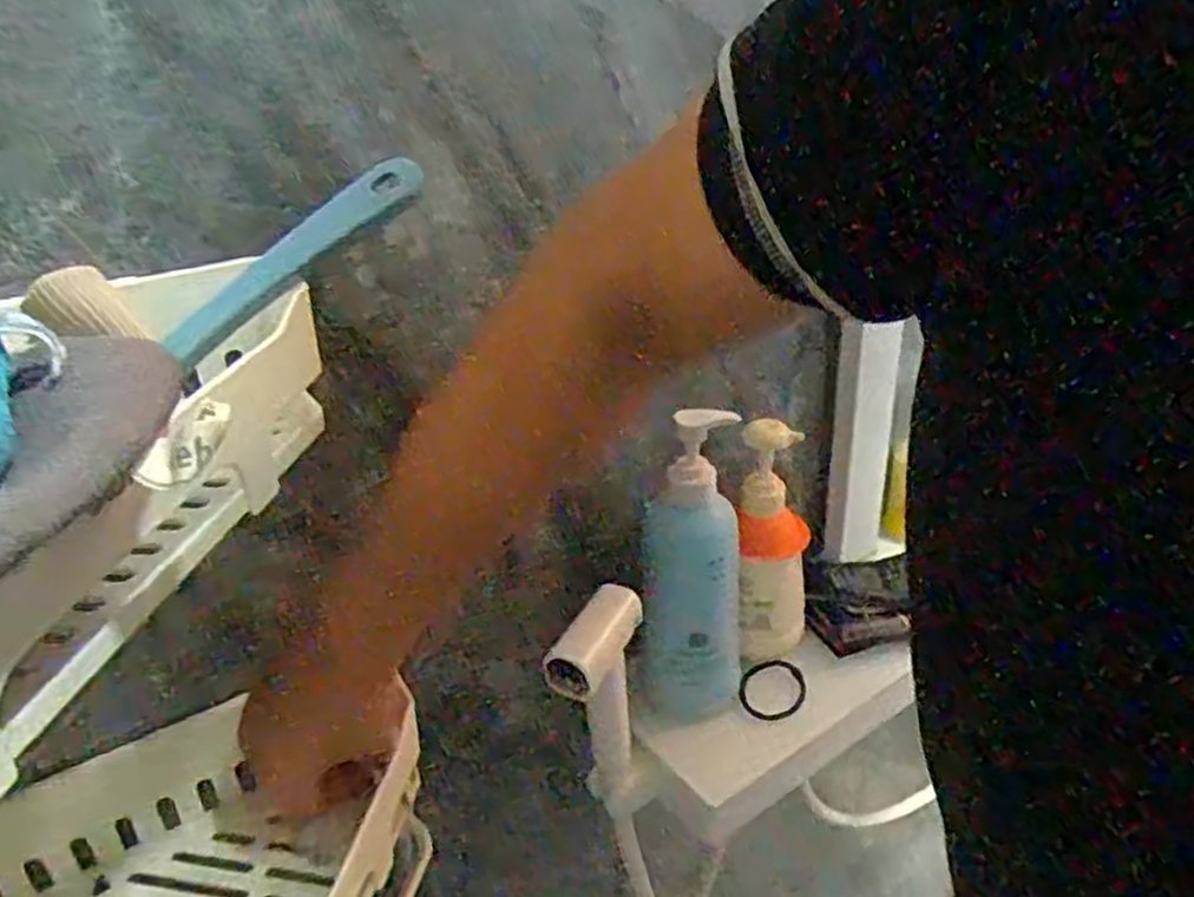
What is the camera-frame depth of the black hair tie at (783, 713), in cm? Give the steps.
Edge pixels: (737, 690), (807, 690)
True size parallel to the image plane ≈ 5.2 cm
Apparent size = 807 - 737 = 70 px
Focal length ≈ 850 px
Distance from the camera = focal length * true size / apparent size = 850 * 5.2 / 70 = 63.1 cm
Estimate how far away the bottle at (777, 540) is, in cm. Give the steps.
Edge pixels: (772, 417), (775, 659)
True size parallel to the image plane ≈ 17.8 cm
Apparent size = sqrt((775 - 772)^2 + (659 - 417)^2) = 242 px
Distance from the camera = focal length * true size / apparent size = 850 * 17.8 / 242 = 62.5 cm
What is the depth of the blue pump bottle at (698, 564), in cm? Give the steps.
Edge pixels: (692, 409), (692, 722)
True size parallel to the image plane ≈ 20.9 cm
Apparent size = 722 - 409 = 313 px
Distance from the camera = focal length * true size / apparent size = 850 * 20.9 / 313 = 56.8 cm
